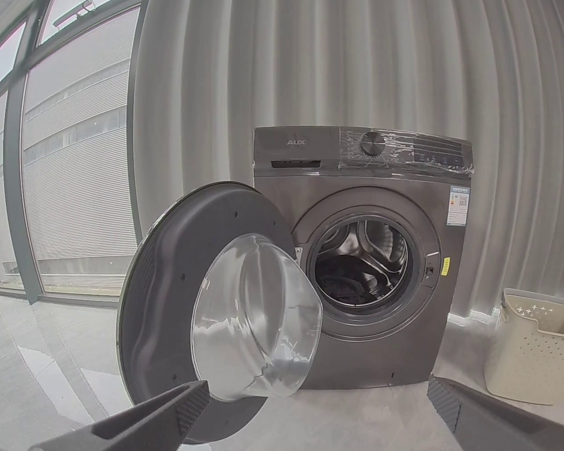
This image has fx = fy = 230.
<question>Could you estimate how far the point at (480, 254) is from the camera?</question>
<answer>Roughly 92.6 centimeters.</answer>
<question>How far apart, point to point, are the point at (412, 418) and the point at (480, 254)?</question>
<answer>Roughly 88.1 centimeters.</answer>
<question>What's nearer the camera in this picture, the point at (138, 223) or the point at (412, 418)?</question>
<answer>The point at (412, 418).</answer>
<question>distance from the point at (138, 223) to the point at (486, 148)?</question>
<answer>Roughly 178.2 centimeters.</answer>
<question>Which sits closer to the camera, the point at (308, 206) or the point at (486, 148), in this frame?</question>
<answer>The point at (308, 206).</answer>
